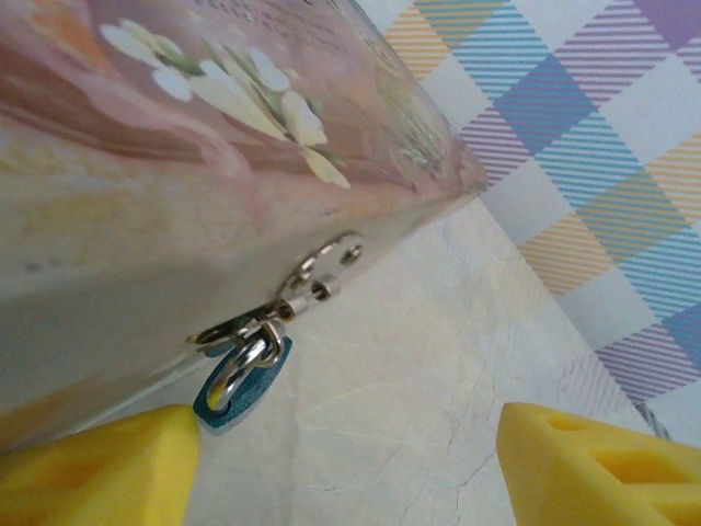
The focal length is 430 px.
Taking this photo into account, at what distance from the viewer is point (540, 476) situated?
7.5 cm

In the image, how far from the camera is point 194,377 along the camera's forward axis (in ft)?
0.419

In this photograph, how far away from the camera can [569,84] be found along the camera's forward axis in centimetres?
52.3

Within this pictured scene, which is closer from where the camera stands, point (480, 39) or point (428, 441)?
point (428, 441)

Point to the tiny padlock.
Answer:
(243, 384)

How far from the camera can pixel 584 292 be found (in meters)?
0.569

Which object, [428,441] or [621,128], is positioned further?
[621,128]

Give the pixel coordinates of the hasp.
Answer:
[323,269]

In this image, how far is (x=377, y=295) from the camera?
231 millimetres

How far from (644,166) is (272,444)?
1.845ft

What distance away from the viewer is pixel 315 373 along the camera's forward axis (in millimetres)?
165

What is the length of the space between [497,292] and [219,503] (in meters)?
0.321

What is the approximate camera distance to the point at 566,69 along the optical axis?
1.706 feet

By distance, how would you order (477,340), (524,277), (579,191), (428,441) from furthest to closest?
(579,191) → (524,277) → (477,340) → (428,441)

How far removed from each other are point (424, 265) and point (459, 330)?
0.165ft

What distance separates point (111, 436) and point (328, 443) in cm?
9.0

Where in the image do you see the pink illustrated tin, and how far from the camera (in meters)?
(164,164), 0.050 meters

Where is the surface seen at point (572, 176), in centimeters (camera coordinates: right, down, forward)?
(29.1, -11.2, 54.4)

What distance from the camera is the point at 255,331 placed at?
89 mm

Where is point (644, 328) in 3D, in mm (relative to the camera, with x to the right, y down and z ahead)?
(387, 82, 548)
